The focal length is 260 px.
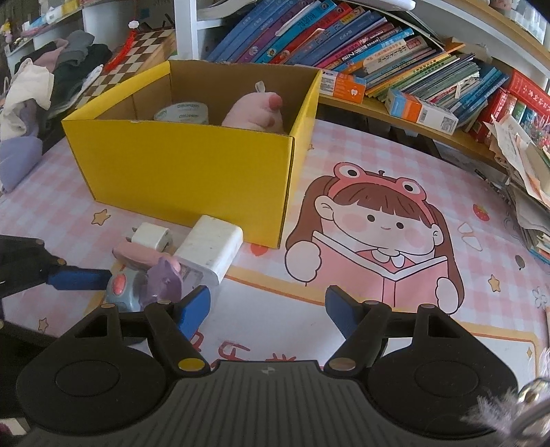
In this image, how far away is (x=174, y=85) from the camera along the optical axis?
345 millimetres

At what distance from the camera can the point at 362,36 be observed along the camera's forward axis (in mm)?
356

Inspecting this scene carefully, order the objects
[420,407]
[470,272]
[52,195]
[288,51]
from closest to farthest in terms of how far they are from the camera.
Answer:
[420,407] < [470,272] < [52,195] < [288,51]

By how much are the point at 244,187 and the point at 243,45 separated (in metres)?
0.438

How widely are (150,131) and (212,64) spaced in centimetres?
21.5

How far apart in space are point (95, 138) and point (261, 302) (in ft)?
0.696

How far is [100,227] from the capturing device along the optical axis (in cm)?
24.7

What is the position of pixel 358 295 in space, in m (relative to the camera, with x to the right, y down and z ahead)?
(0.082, 0.059, 0.213)

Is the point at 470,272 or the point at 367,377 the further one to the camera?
the point at 470,272

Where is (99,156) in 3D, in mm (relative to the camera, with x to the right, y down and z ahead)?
(-165, -71, 206)

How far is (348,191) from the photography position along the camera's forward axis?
0.998 ft

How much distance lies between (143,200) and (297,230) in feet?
0.529

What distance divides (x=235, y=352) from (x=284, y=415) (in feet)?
0.501

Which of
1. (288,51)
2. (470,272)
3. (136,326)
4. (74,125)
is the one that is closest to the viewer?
(136,326)

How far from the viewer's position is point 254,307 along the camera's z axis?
20.3 cm

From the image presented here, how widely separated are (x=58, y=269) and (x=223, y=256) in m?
0.130

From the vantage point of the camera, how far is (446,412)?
32 mm

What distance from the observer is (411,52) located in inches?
13.65

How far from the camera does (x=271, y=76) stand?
0.306 meters

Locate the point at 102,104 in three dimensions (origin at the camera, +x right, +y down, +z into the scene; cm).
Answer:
(-19.1, -14.5, 22.8)

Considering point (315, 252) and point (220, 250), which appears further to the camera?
point (315, 252)

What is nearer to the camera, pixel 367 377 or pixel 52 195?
pixel 367 377

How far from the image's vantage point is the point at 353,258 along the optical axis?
0.239 m
